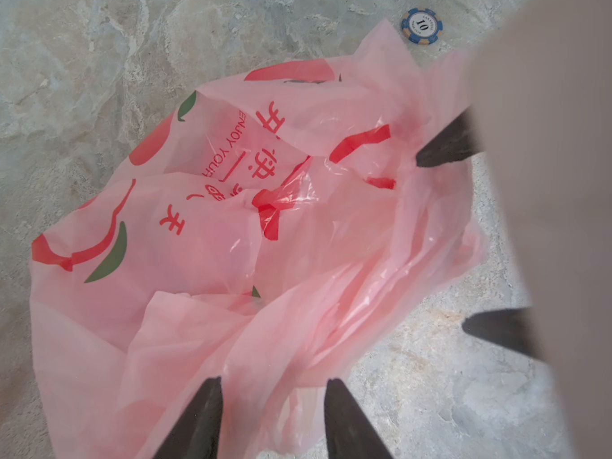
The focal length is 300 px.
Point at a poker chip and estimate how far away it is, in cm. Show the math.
Position in the image: (422, 27)
Opposite edges: (421, 45), (422, 9)
Apparent span = √((422 − 421)² + (45 − 9)²) = 36 px
True span ≈ 3.7 cm
Distance = focal length × true span / apparent span = 300 × 3.7 / 36 = 30.8 cm
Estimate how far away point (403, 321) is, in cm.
23.1
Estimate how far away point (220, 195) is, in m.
0.187
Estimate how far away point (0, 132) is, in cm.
25.6
